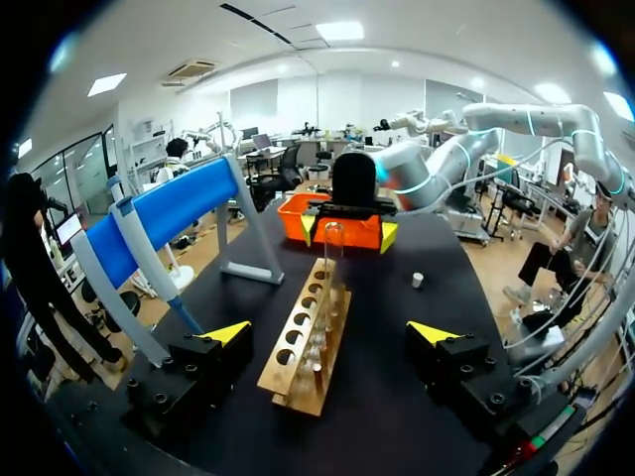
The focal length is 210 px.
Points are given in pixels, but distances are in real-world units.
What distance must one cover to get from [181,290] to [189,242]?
0.851 meters

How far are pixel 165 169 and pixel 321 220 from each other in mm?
1409

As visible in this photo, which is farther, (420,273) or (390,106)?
(390,106)

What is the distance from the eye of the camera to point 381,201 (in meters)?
0.325

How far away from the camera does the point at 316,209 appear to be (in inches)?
12.31

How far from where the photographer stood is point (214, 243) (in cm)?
200.8

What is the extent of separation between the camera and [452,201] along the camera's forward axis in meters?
2.016

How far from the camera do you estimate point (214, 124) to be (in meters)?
2.359

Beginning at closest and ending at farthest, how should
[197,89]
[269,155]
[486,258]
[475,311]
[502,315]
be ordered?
[475,311] → [502,315] → [486,258] → [269,155] → [197,89]

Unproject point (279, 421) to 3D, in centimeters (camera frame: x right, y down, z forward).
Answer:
(-6.5, 23.4, 20.7)

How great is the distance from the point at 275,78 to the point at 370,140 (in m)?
4.061

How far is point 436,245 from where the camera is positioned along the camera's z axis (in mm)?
562

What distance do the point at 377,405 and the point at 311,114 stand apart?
544.0cm

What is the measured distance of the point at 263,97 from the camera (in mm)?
4314

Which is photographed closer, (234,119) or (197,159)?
(197,159)

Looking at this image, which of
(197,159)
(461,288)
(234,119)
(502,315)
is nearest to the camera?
(461,288)

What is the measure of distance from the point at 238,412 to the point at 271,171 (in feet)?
9.998

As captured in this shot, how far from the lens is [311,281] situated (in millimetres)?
326

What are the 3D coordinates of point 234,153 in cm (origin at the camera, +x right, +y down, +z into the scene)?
(-131.6, -135.3, 256.7)

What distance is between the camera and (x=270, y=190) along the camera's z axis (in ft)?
7.666

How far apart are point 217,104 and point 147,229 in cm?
638.2

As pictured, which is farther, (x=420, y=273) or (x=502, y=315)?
(x=502, y=315)

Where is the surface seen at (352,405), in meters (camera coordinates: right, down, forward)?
(0.035, 0.217, 0.231)
